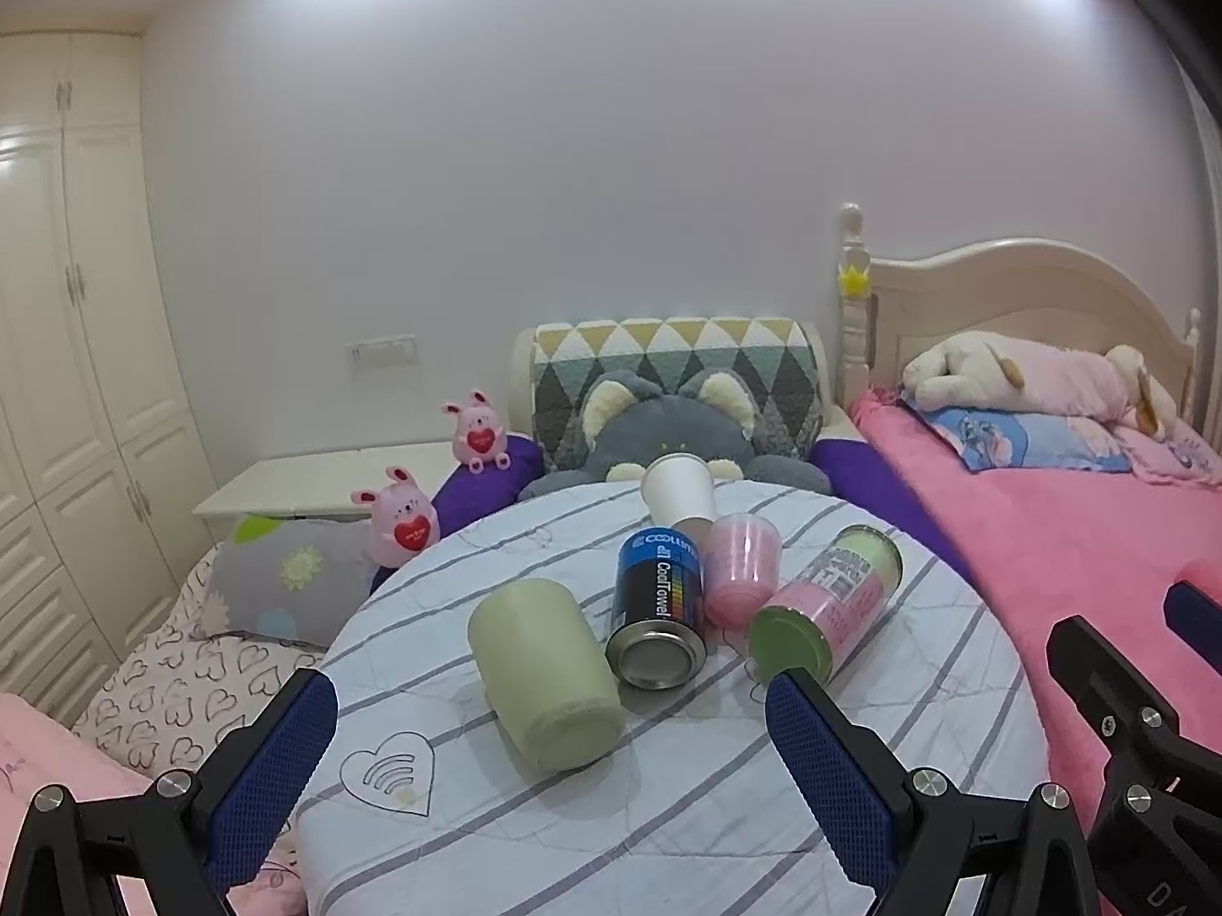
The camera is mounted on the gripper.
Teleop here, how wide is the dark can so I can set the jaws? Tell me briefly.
Maybe 5.9 centimeters.

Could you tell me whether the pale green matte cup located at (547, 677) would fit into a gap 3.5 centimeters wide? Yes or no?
No.

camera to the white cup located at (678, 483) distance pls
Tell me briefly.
Its depth is about 45.6 centimeters.

